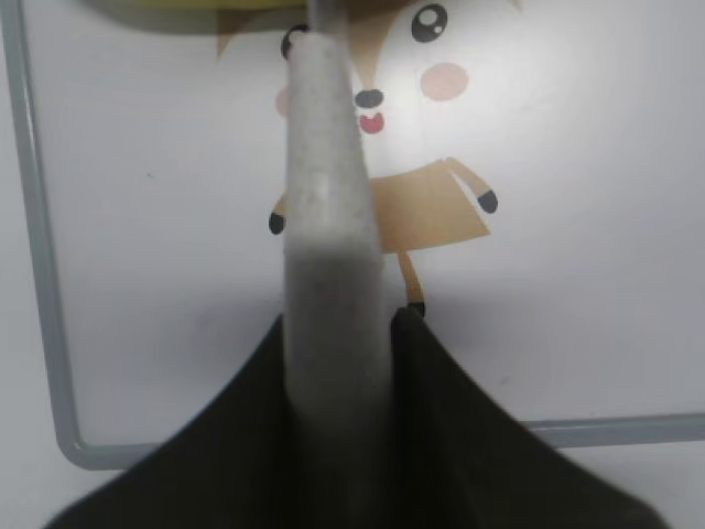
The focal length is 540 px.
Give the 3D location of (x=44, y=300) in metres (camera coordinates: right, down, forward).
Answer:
(-0.104, 0.019, 0.183)

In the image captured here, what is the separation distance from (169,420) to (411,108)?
124 millimetres

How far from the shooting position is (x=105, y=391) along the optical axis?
179mm

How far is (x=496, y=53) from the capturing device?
152mm

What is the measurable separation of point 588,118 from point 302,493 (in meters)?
0.122

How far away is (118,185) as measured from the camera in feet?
0.565

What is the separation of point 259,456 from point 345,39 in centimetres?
12.4

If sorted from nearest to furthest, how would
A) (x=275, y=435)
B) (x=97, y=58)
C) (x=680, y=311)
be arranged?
(x=275, y=435)
(x=680, y=311)
(x=97, y=58)

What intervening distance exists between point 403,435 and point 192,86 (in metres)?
0.121

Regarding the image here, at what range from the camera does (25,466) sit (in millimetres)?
192

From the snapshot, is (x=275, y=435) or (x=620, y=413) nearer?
(x=275, y=435)

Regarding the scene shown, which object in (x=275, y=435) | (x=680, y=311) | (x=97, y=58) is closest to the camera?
(x=275, y=435)

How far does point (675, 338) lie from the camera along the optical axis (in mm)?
150

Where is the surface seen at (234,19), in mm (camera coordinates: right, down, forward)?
(-36, -67, 162)

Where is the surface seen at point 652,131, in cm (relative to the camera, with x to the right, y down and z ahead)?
(8.0, -3.0, 14.7)

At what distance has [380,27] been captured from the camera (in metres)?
0.156

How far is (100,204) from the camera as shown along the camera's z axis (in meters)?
0.174

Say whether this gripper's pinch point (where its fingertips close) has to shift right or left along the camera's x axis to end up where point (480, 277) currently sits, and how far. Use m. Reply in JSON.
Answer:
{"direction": "right", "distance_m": 0.038}

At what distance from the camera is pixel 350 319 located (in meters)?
0.089

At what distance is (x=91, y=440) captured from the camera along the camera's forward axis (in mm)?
180

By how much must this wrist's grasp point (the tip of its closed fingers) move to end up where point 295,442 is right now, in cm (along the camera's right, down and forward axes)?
(-0.8, 0.6, -3.5)

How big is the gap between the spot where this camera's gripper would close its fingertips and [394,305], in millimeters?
43

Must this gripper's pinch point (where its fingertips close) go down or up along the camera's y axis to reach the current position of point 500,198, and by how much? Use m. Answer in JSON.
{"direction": "up", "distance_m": 0.038}

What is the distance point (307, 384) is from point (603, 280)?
102 millimetres

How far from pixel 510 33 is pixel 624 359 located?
0.096 meters

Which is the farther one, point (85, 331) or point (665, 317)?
point (85, 331)
